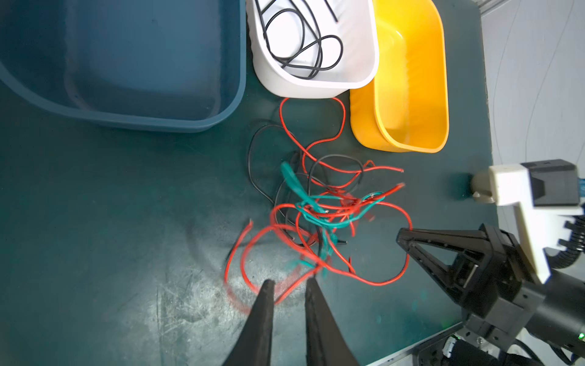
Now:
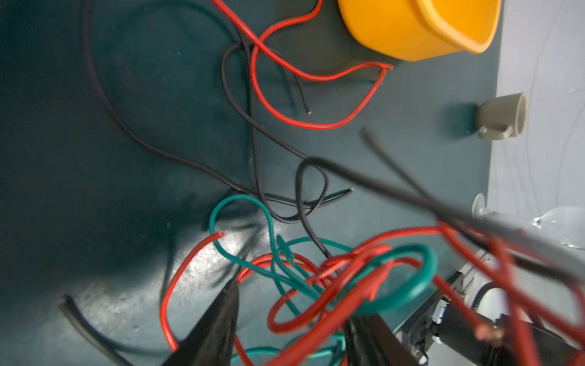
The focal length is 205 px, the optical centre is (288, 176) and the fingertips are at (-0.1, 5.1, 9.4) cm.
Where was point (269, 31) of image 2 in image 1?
[311, 145]
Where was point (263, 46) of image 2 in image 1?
[307, 153]
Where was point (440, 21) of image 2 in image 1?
[397, 143]
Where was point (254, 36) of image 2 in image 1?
[305, 150]
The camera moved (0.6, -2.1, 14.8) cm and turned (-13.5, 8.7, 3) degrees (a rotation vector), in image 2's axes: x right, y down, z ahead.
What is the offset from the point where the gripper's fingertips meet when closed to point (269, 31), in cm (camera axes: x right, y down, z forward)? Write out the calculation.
In image 1: (311, 145)
Lens distortion: small, but non-square pixels can throw off triangulation
Depth by eye ≈ 13.6 cm
Right of the camera ≈ -1.2 cm
Down from the camera ≈ -9.0 cm
From the fingertips = (right, down, depth) - fingertips = (-1.2, -9.0, 13.6) - (-0.1, 5.1, 9.4) = (-1.1, -14.1, 4.2) cm
If I closed now, would that point be between the fingertips? no
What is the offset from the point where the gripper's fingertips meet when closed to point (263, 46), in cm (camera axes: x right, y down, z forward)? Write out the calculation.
In image 1: (307, 153)
Lens distortion: small, but non-square pixels can throw off triangulation
Depth by eye ≈ 12.6 cm
Right of the camera ≈ -1.5 cm
Down from the camera ≈ -7.5 cm
From the fingertips = (right, down, depth) - fingertips = (-1.5, -7.5, 12.6) - (-0.1, 5.1, 9.4) = (-1.4, -12.6, 3.2) cm
If I closed now, would that point be between the fingertips? no
